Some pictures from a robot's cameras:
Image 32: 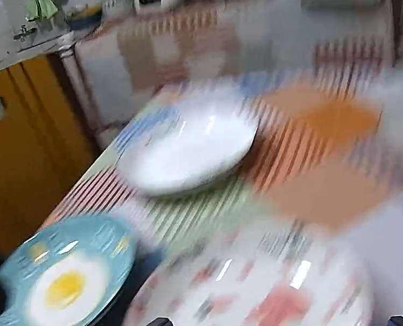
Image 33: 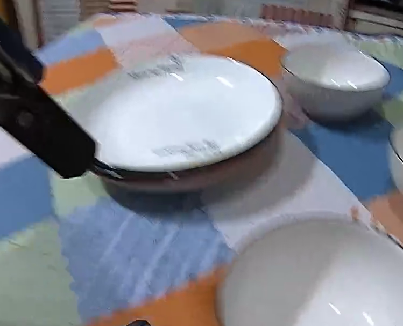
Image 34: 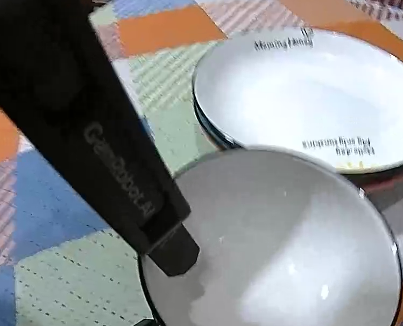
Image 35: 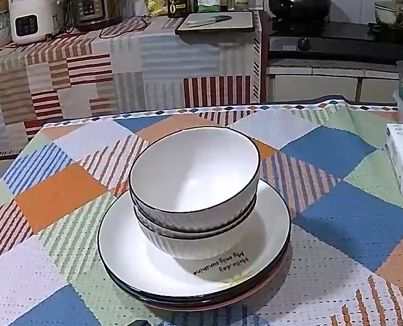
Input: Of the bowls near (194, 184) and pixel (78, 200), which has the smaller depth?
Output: bowls near (194, 184)
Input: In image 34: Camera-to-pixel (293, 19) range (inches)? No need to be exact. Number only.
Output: 21
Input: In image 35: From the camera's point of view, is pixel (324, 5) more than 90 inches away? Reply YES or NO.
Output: NO
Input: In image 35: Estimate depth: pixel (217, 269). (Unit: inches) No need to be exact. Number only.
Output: 15
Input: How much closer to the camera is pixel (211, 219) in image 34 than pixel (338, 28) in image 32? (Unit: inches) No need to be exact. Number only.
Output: 45
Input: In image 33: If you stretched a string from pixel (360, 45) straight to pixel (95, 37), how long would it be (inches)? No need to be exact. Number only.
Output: 18
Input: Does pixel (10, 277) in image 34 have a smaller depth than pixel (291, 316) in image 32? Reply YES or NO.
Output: YES
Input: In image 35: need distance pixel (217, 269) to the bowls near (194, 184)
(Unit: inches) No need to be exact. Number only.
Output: 3
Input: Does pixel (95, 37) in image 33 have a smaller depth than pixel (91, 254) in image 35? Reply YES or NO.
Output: NO
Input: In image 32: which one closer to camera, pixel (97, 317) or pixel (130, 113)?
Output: pixel (97, 317)
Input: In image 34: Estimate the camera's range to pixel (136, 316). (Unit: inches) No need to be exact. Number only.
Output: 9
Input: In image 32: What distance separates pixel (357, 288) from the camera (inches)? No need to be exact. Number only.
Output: 12
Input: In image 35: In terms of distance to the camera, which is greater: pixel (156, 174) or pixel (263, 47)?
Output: pixel (263, 47)
